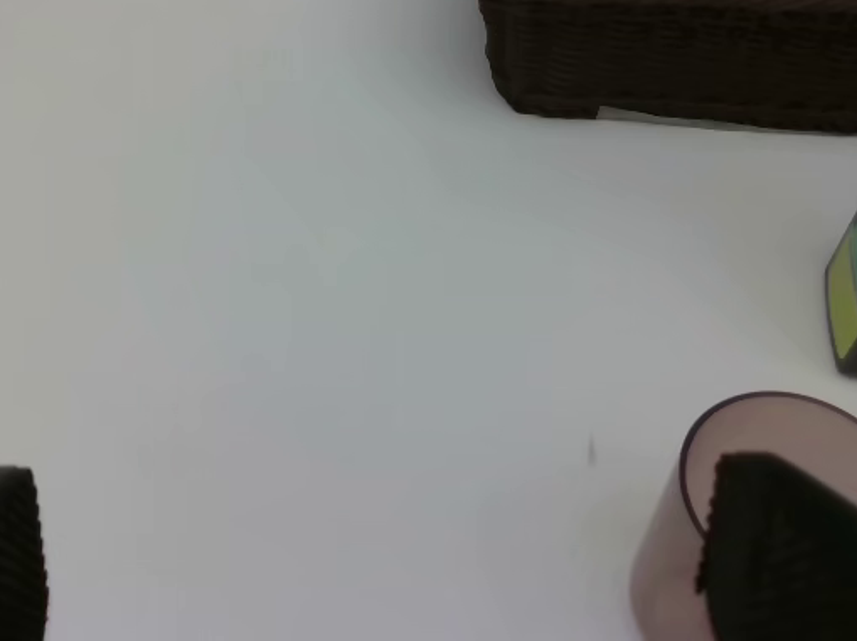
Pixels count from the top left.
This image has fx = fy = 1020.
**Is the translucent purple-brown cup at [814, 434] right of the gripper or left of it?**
right

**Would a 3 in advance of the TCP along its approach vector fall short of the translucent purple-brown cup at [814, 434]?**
Yes.

